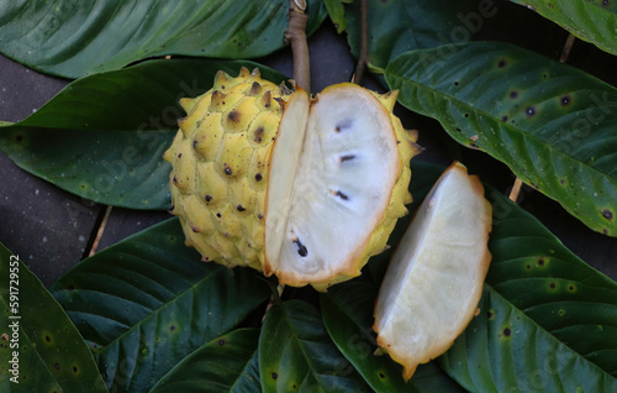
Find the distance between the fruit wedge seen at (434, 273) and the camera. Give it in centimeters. roughly 43.9 cm
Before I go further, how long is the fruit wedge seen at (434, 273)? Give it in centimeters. roughly 9.3 cm
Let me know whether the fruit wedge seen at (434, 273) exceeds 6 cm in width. no
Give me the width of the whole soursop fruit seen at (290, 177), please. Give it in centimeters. roughly 10.1 cm
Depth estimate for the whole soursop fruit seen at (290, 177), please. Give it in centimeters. roughly 41.4 cm
